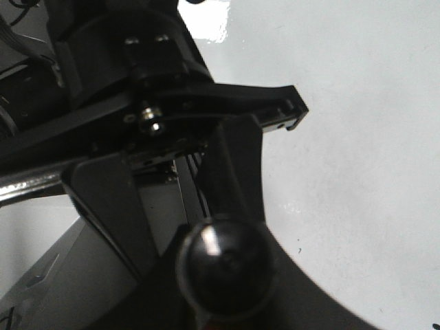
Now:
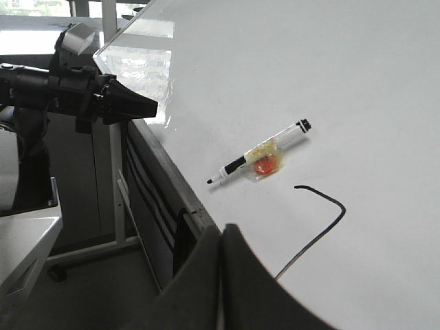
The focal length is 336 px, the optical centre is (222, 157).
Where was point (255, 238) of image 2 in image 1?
out of view
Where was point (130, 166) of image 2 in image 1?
hidden
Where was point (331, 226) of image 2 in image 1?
out of view
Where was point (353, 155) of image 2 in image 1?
out of view
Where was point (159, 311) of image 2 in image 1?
on the gripper
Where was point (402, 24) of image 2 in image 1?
out of view
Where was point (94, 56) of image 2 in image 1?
out of view
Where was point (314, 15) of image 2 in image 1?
out of view
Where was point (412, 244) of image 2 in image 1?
out of view
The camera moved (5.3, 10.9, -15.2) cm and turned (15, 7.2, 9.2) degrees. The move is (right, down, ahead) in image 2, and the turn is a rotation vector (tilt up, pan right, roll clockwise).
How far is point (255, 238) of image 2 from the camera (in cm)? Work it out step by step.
In image 1: out of view, so can't triangulate
Estimated depth ≈ 34.9 cm
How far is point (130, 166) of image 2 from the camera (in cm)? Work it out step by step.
In image 1: hidden, so can't triangulate
Estimated depth ≈ 88.9 cm
